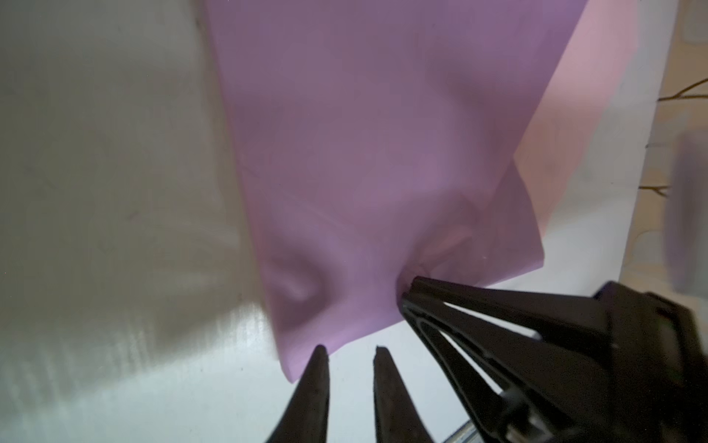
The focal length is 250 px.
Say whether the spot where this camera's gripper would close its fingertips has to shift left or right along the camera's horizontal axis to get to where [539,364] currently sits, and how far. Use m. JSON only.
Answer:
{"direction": "right", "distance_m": 0.068}

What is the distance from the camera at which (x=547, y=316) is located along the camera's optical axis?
103mm

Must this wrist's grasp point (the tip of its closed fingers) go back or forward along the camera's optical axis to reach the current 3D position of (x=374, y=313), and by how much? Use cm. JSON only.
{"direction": "forward", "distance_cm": 5.0}

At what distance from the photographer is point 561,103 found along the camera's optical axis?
0.226 m

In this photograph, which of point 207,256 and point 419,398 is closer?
point 207,256

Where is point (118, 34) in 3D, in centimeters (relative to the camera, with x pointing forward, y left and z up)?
(7.8, 7.4, 5.5)

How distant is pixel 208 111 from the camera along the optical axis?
0.300 feet

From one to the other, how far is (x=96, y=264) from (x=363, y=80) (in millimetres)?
115

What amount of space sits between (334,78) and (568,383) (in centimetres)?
13.0

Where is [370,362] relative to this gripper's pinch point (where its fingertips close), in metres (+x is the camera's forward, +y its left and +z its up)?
(0.069, -0.012, -0.036)

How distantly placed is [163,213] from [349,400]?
146 millimetres

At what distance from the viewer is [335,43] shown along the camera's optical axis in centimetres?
9.3

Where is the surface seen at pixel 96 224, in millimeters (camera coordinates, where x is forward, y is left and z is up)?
(83, 87, -1)

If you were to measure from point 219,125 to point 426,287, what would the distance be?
11.8 centimetres

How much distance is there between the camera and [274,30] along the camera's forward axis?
0.088 m

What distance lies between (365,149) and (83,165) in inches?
3.78

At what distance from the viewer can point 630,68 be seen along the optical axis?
0.991 feet

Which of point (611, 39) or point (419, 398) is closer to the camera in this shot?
point (419, 398)

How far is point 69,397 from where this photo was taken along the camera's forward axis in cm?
8.9

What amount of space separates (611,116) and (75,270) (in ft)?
1.580

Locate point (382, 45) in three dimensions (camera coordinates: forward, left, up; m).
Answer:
(0.100, -0.012, 0.067)

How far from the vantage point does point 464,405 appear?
120 millimetres

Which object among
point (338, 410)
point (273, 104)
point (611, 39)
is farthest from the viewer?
point (611, 39)

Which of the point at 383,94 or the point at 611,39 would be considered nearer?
the point at 383,94

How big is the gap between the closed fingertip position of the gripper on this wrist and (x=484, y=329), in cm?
5.8

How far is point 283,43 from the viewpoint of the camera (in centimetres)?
8.9

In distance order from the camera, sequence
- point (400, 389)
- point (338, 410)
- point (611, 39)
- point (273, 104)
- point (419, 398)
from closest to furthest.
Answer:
point (400, 389), point (273, 104), point (338, 410), point (419, 398), point (611, 39)
